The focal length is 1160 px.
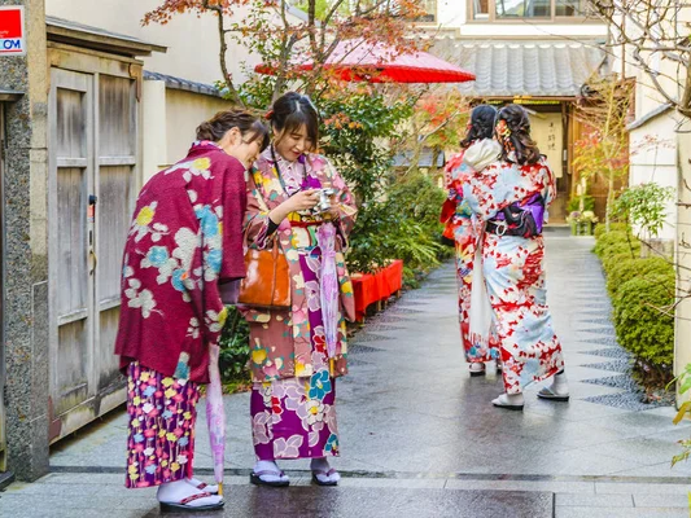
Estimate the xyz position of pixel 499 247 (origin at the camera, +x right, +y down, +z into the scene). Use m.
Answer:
(1.07, -0.08, 7.99)

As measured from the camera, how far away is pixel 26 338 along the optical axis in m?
6.07

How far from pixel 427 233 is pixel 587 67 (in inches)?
304

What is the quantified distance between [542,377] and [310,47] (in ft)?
12.5

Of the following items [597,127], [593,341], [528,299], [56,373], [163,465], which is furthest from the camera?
[597,127]

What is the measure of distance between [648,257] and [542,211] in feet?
12.3

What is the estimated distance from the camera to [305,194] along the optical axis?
228 inches

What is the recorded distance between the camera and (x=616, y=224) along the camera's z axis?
20.0 meters

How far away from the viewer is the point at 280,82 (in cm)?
914

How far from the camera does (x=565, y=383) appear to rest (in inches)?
325

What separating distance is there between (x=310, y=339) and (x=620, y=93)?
17.0 m

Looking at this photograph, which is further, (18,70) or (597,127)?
(597,127)

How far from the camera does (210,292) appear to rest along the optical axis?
5451 millimetres

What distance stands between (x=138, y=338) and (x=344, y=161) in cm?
582

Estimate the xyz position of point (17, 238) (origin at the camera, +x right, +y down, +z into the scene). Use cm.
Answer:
(-171, -10, 604)

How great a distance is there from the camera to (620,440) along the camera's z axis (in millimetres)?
6985

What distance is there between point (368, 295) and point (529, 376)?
4.60m

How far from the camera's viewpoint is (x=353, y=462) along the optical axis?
657 cm

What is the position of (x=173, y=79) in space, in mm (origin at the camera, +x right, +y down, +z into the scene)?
(-1314, -1369, 8840)

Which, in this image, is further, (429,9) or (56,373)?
(429,9)

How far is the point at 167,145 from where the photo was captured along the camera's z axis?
886cm

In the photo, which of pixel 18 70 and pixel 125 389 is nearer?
pixel 18 70

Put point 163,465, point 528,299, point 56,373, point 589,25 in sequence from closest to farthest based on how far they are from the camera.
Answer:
1. point 163,465
2. point 56,373
3. point 528,299
4. point 589,25
